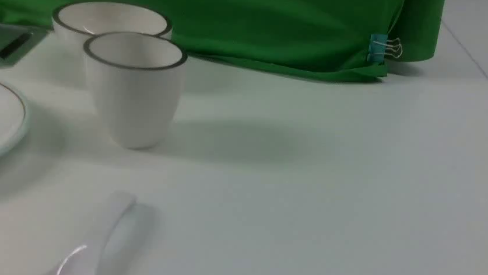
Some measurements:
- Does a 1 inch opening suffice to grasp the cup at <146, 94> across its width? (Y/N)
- N
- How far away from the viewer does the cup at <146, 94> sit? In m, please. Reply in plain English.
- The range from the camera to the cup at <146, 94> is 0.395 metres.
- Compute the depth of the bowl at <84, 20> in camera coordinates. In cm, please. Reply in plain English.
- From the viewpoint of this photo, the bowl at <84, 20> is 54.3 centimetres away.
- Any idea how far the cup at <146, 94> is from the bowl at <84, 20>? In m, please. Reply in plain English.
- As the crow flies, the cup at <146, 94> to the bowl at <84, 20> is 0.206 metres.
